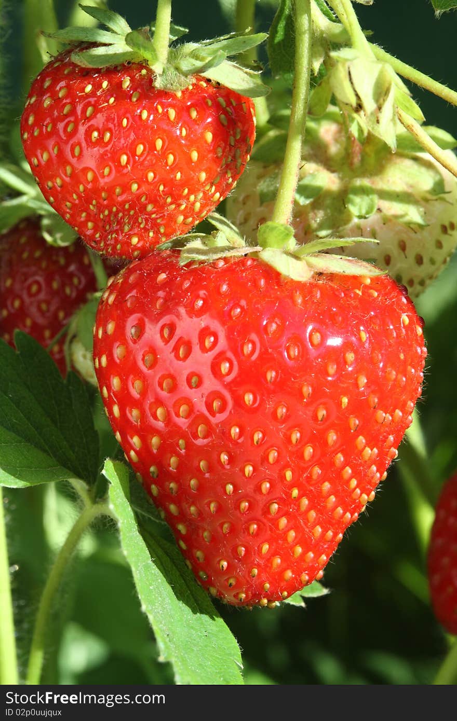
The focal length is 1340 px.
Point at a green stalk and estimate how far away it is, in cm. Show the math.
Location: (54, 588)
Endpoints: (25, 682), (86, 506)
Size in pixels = sqrt((86 - 25)**2 + (682 - 506)**2) = 186 px
Real size ~ 2.4 cm
Distance from the camera = focal length * real size / size in pixels = 1340 * 2.4 / 186 = 17.3 cm
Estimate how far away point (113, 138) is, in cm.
15.4
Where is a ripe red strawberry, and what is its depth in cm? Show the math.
Location: (255, 408)
Endpoints: (215, 262), (307, 582)
Size in pixels = sqrt((307 - 215)**2 + (582 - 262)**2) = 333 px
Real size ~ 3.7 cm
Distance from the camera = focal length * real size / size in pixels = 1340 * 3.7 / 333 = 14.9 cm
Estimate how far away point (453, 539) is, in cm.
20.7
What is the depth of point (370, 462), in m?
0.154
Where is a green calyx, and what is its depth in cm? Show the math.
Location: (270, 249)
Endpoints: (157, 247), (382, 271)
Size in pixels = sqrt((382 - 157)**2 + (271 - 247)**2) = 226 px
Real size ~ 2.5 cm
Distance from the camera = focal length * real size / size in pixels = 1340 * 2.5 / 226 = 14.8 cm
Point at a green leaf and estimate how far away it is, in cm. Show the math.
Location: (173, 600)
Endpoints: (106, 461), (223, 684)
Size in pixels = sqrt((223 - 106)**2 + (684 - 461)**2) = 252 px
Real size ~ 2.7 cm
Distance from the camera = focal length * real size / size in pixels = 1340 * 2.7 / 252 = 14.4 cm
